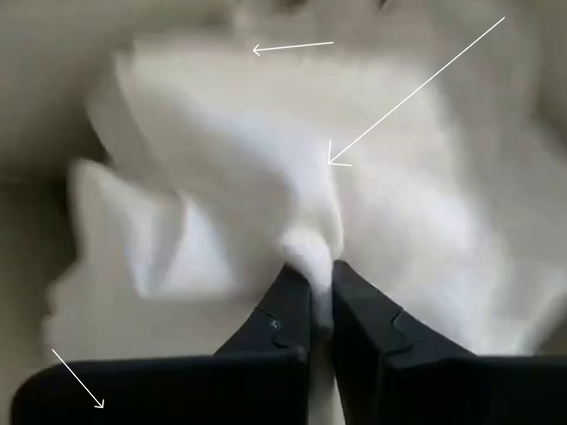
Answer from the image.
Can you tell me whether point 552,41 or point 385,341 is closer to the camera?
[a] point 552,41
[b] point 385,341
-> b
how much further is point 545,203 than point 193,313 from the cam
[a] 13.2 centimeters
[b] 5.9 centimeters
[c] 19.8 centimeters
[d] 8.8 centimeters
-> b
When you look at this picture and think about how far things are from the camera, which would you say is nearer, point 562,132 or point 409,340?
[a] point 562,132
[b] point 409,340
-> b
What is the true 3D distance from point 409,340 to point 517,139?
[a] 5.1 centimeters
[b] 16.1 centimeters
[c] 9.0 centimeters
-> b
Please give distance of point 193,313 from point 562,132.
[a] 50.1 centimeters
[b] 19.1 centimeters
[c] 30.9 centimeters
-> b
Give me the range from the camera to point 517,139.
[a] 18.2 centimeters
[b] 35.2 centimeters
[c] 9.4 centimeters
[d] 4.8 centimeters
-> a
